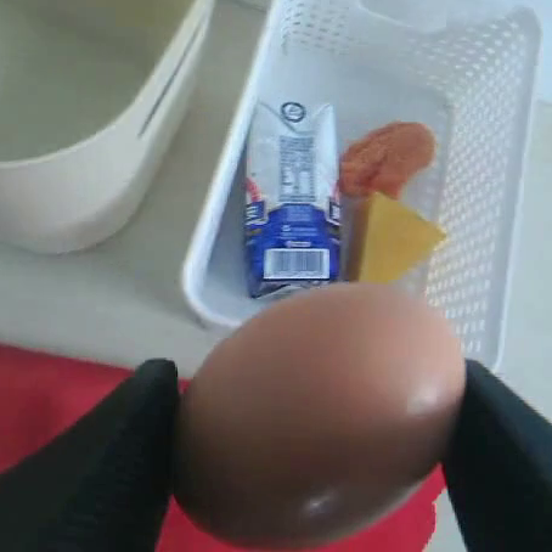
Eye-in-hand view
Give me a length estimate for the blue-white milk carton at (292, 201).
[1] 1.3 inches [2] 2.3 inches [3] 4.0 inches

3

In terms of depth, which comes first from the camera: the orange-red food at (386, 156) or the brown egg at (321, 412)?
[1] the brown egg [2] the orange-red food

1

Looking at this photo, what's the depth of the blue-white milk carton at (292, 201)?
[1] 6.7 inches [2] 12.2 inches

2

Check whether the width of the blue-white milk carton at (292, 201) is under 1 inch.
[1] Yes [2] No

2

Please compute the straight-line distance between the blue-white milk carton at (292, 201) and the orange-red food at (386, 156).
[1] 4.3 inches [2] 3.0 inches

2

